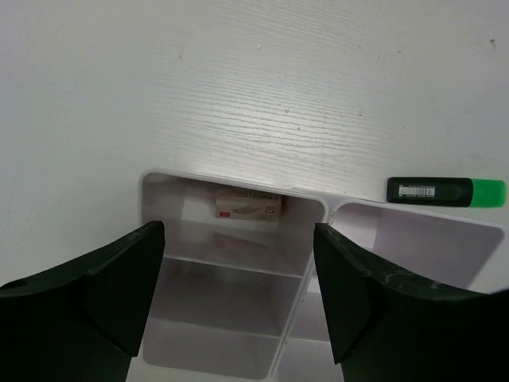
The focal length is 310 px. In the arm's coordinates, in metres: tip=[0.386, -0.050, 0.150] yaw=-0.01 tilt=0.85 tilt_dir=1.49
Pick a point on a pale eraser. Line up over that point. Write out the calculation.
Pale eraser: pixel (249, 207)
Going straight down, the gripper lands at: (233, 208)
Error right in the picture: about 0.014 m
Error up in the picture: about 0.001 m
Picture right, in the arm's axes = (cos(yaw), sin(yaw)) = (cos(-0.01), sin(-0.01)) = (1.000, -0.010)
Picture up, in the arm's axes = (-sin(yaw), cos(yaw)) = (0.010, 1.000)
Move = error right * picture right + error up * picture up = 0.014 * (1.000, -0.010) + 0.001 * (0.010, 1.000) = (0.014, 0.001) m
New position = tip + move = (0.386, -0.050) + (0.014, 0.001) = (0.400, -0.049) m
Distance to move = sqrt(0.014^2 + 0.001^2) = 0.014 m
Already lined up (within 0.02 m)? 0.014 < 0.02, so yes
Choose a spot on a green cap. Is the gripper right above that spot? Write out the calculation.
Green cap: pixel (487, 193)
Going straight down, the gripper lands at: (233, 208)
Error right in the picture: about 0.232 m
Error up in the picture: about 0.012 m
Picture right, in the arm's axes = (cos(yaw), sin(yaw)) = (cos(-0.01), sin(-0.01)) = (1.000, -0.010)
Picture up, in the arm's axes = (-sin(yaw), cos(yaw)) = (0.010, 1.000)
Move = error right * picture right + error up * picture up = 0.232 * (1.000, -0.010) + 0.012 * (0.010, 1.000) = (0.232, 0.010) m
New position = tip + move = (0.386, -0.050) + (0.232, 0.010) = (0.618, -0.040) m
Distance to move = sqrt(0.232^2 + 0.010^2) = 0.232 m
Lined up (within 0.02 m)? 0.232 >= 0.02, so no
